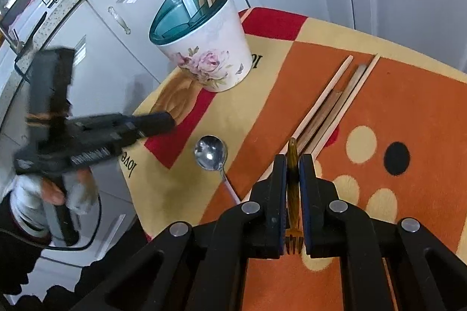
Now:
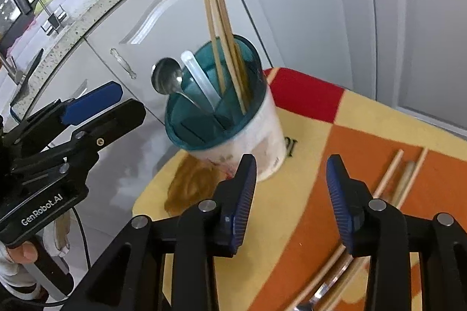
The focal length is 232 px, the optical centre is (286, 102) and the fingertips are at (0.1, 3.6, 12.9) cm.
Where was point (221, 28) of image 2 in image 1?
out of view
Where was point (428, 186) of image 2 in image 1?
[381, 86]
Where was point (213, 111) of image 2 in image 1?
[189, 20]
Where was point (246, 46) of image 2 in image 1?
out of view
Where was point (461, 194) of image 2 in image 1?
[416, 96]
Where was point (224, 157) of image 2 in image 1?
[191, 50]
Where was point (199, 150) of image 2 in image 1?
[172, 41]
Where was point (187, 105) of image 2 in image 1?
[172, 20]
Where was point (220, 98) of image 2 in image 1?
[197, 11]
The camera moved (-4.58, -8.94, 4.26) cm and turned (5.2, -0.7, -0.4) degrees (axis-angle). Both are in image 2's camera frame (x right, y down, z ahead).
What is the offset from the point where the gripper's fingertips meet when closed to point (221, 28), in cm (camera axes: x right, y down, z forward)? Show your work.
Match in image 1: out of view, so can't triangulate
Depth ≈ 22.6 cm
Right of the camera ≈ -6.8 cm
Down from the camera ≈ -7.8 cm
From the fingertips = (right, down, depth) - fingertips = (-6.8, -7.8, 22.6) - (0.1, 3.6, 12.9) = (-6.9, -11.4, 9.7) cm
Between the fingers? no
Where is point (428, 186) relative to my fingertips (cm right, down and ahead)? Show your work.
Match in image 1: (381, 86)
Lens distortion: too large to triangulate
Depth ≈ 21.2 cm
Right of the camera ≈ 16.1 cm
Down from the camera ≈ 9.4 cm
From the fingertips = (right, down, depth) - fingertips = (16.1, 9.4, 21.2) - (0.1, 3.6, 12.9) = (16.0, 5.8, 8.3) cm
Between the fingers? no
